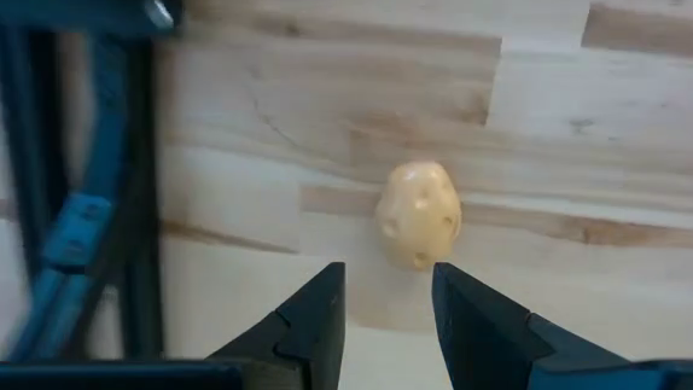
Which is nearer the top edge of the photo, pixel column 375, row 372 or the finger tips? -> the finger tips
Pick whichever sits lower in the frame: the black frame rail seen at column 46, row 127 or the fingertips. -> the fingertips
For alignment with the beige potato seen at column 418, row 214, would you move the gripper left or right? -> right
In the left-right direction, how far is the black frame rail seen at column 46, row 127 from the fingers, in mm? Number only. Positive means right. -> -179
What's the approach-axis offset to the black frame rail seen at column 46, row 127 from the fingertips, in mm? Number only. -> 114
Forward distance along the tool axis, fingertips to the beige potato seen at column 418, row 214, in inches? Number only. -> 3.3
